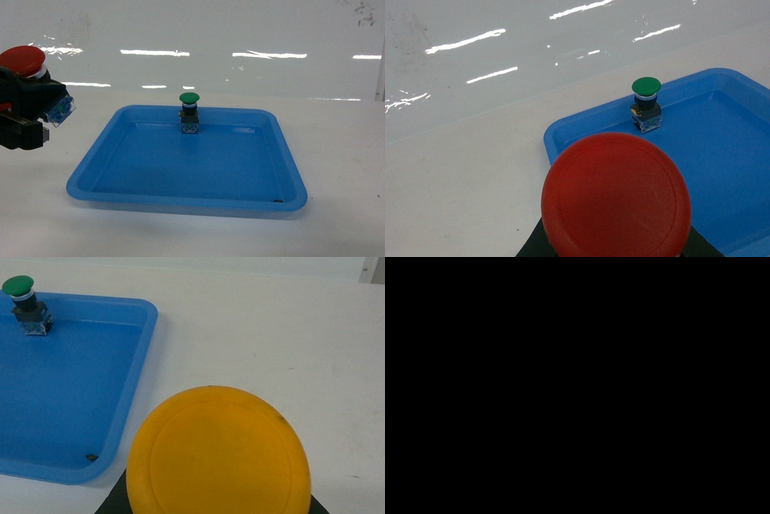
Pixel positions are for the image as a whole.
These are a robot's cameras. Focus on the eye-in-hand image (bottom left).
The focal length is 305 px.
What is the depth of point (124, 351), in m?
0.398
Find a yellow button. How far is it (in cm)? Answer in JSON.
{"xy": [218, 474], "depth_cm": 6.2}
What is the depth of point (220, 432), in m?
0.066
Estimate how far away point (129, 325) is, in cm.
42.7
